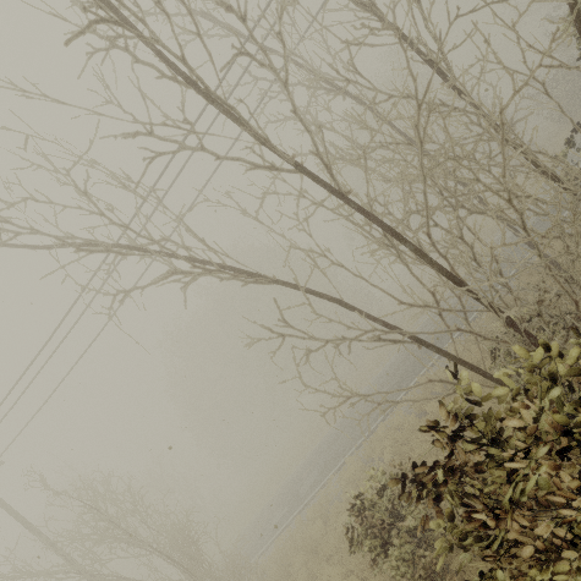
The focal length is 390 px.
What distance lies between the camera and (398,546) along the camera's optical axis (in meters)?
6.46

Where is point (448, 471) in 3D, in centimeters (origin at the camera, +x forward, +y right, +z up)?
(358, 152, -175)

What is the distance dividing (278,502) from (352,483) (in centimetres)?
1058

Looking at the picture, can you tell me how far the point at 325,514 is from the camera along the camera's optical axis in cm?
1473

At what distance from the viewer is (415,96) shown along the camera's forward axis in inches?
164

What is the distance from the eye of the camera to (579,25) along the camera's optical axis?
4253mm

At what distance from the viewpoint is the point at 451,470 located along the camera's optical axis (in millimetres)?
3594

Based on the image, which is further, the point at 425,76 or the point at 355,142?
the point at 425,76

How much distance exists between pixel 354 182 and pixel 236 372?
23.2 m

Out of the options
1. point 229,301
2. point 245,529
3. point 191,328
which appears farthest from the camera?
point 191,328

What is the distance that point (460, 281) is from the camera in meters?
5.09

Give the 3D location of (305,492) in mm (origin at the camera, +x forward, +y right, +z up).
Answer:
(19427, 761, -10567)

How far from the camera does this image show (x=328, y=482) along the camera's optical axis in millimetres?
17673

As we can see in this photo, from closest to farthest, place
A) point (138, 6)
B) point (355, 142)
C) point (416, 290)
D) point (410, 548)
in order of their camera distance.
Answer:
point (138, 6) → point (410, 548) → point (355, 142) → point (416, 290)

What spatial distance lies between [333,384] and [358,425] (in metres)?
31.8

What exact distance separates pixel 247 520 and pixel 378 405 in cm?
2722

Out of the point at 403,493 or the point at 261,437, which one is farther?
the point at 261,437

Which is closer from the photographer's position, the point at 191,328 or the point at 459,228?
the point at 459,228
